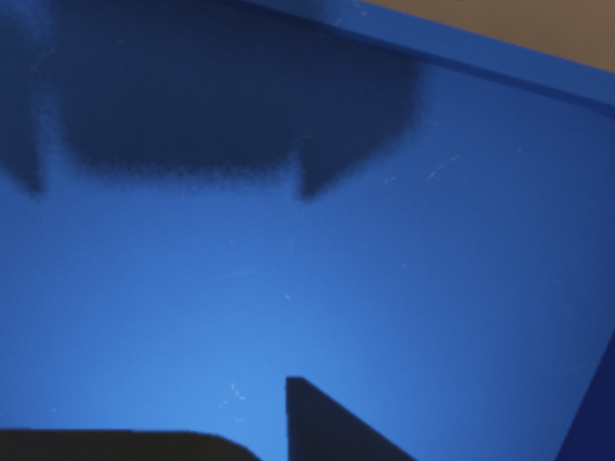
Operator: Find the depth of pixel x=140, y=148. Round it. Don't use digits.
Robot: Nineteen centimetres
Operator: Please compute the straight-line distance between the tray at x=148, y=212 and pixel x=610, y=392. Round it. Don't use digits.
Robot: Fourteen centimetres
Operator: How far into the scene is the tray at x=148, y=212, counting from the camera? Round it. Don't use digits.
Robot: Twenty centimetres
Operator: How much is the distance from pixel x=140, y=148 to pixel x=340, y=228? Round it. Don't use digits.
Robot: Six centimetres
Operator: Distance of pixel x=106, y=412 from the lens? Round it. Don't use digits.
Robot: Twenty-one centimetres
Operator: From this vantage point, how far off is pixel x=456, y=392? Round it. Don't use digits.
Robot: Twenty-one centimetres
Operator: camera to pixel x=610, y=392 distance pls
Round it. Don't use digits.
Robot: Twenty centimetres
